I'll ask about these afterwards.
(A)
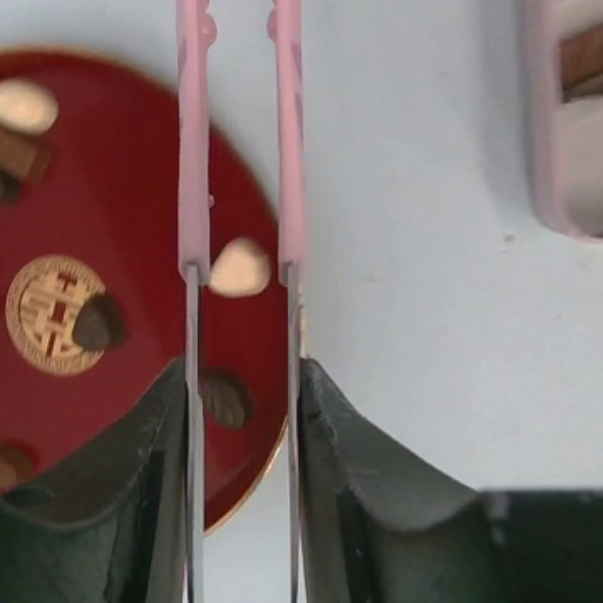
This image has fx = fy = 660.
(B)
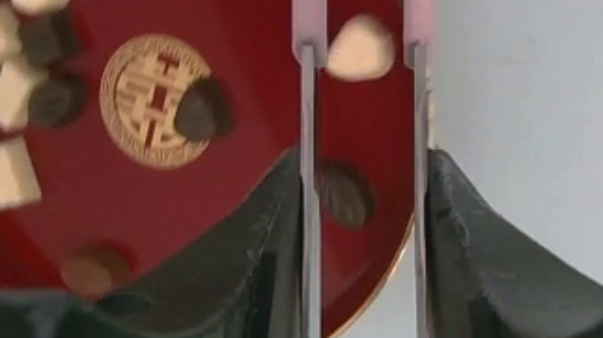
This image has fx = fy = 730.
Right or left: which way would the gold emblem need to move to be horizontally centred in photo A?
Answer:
right
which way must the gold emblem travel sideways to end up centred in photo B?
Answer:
right
